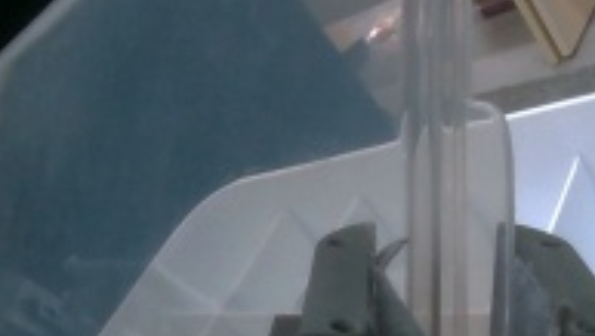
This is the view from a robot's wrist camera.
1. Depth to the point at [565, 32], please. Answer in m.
About 1.58 m
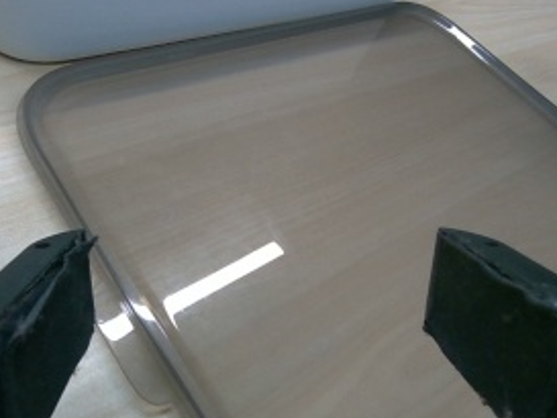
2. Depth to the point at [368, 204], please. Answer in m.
About 0.21 m
